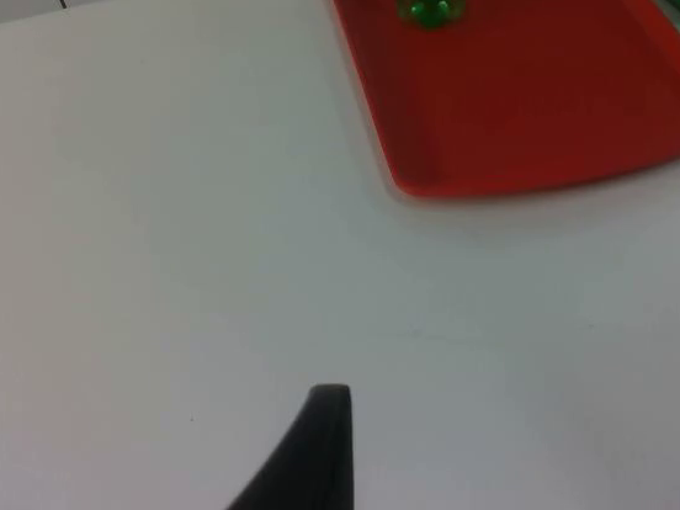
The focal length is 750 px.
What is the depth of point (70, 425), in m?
0.436
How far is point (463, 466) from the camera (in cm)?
40.6
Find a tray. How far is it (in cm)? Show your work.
Position in the image: (527, 80)
Edge pixels: (360, 82), (654, 2)
Span in pixels = √((654 - 360)² + (82 - 2)²) = 305 px
Physical span ≈ 25.9 cm
Distance from the camera = focal length · physical span / span in pixels = 750 · 25.9 / 305 = 63.7 cm
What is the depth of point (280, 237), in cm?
51.6
